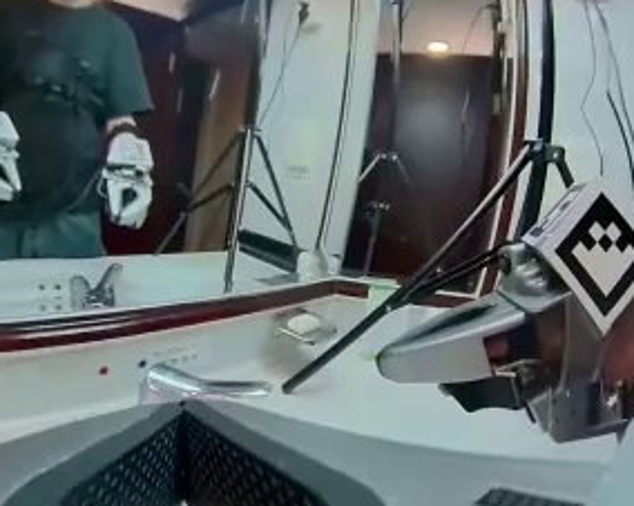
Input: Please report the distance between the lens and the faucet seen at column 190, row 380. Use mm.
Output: approx. 290 mm
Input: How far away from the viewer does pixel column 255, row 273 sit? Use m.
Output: approx. 1.021 m
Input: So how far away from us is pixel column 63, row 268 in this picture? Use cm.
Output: approx. 68.1 cm
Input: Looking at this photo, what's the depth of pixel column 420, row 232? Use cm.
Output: approx. 96.6 cm
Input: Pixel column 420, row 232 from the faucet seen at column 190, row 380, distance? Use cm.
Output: approx. 80.1 cm
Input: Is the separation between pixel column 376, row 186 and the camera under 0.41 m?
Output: no
